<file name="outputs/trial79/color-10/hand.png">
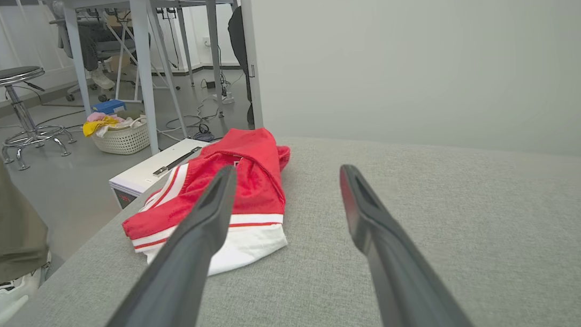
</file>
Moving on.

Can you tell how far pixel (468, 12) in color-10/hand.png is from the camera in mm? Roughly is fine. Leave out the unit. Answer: 539
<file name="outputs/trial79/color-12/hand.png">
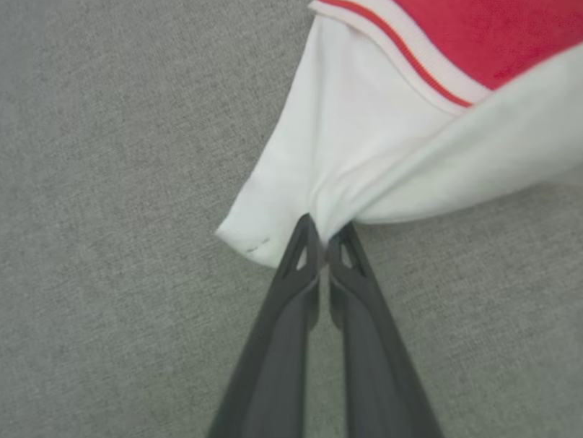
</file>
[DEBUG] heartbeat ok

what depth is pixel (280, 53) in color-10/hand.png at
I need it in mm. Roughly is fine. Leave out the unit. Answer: 690
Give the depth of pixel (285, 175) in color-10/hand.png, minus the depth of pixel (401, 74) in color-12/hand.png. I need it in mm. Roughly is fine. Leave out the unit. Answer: 258
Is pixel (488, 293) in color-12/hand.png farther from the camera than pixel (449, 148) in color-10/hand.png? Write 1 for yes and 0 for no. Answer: 0
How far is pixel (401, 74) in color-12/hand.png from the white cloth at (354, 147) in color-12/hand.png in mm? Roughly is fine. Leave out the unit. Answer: 36
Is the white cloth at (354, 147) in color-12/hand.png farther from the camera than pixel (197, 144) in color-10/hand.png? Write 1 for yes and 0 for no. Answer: 0
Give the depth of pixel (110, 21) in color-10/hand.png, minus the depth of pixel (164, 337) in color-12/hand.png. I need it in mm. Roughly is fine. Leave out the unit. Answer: 1861
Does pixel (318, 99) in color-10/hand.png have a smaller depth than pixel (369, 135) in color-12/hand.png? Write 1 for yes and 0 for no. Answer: 0
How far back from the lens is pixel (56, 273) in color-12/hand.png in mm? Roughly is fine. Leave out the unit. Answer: 163
